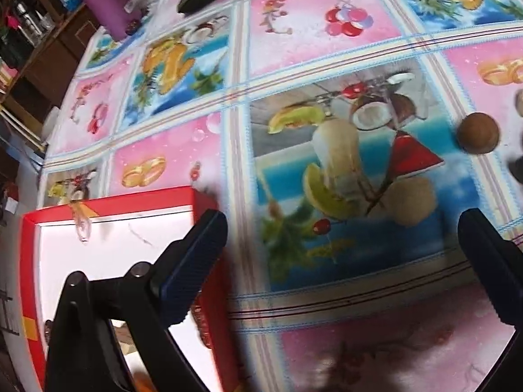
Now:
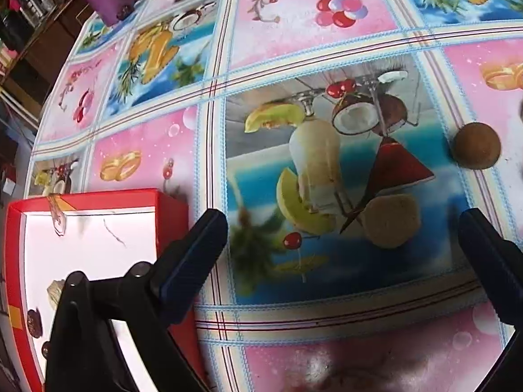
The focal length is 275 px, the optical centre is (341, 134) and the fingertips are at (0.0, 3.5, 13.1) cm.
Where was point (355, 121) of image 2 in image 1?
[370, 118]
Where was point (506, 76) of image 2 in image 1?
[501, 73]
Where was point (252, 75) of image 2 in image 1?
[272, 82]
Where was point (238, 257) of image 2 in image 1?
[270, 247]
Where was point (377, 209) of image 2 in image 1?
[396, 193]
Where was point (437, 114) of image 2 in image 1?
[442, 108]
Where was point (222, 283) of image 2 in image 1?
[255, 272]
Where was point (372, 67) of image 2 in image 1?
[381, 70]
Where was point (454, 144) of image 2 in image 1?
[459, 133]
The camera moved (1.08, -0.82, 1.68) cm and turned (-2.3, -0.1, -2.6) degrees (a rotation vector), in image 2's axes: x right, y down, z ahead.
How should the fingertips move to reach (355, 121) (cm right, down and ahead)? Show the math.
Match in image 1: (370, 118)
Lens distortion: small
With the camera's turn undone = (370, 118) rotated by (2.3, 0.1, 2.6) degrees = (372, 108)
Shift in x = 372 - 355 = 17 px
Pixels from centre = 372 - 341 = 31 px
Depth = (focal length * move right - pixels from centre * move ahead) / shift = (275 * 1.08 - 31 * 1.68) / 17 = (297 - 52.08) / 17 = 244.92 / 17 = 14.4 cm
Right of the camera = (x - centre x) * depth / focal length = (355 - 341) * 14.4 / 275 = 0.7 cm
Down from the camera = (y - centre y) * depth / focal length = (121 - 134) * 14.4 / 275 = -0.7 cm
Offset = (right, down, depth) - fingertips = (0.7, -0.7, 14.4) - (0.0, 3.5, 13.1) = (0.7, -4.2, 1.3) cm
Is that point where the fingertips would close? no
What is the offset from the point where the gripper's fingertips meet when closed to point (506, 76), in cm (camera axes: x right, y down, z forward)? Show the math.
Match in image 1: (501, 73)
Lens distortion: too large to triangulate
Depth: about 14.8 cm
Right of the camera: about 10.4 cm
Down from the camera: about -3.6 cm
Offset = (right, down, depth) - fingertips = (10.4, -3.6, 14.8) - (0.0, 3.5, 13.1) = (10.4, -7.1, 1.7) cm
Is that point where the fingertips would close? no
